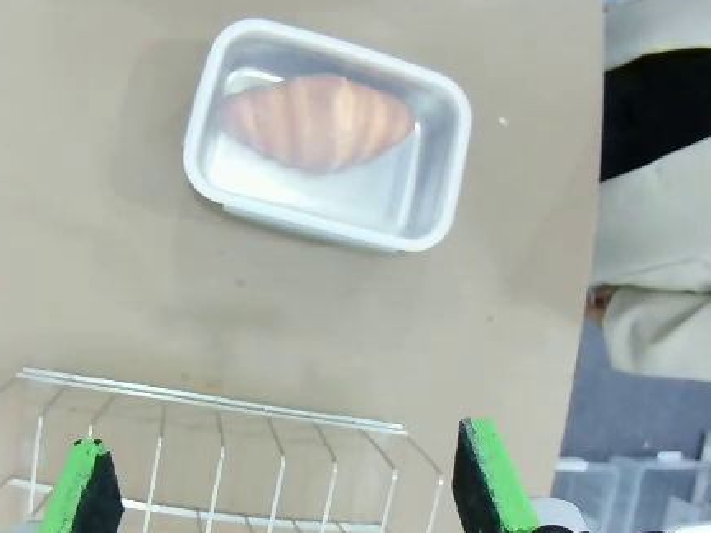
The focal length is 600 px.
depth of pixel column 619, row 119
574 mm
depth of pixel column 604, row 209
584 mm
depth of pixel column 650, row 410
1593 mm
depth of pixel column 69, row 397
410 mm
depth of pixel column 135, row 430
421 mm
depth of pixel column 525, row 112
522 mm
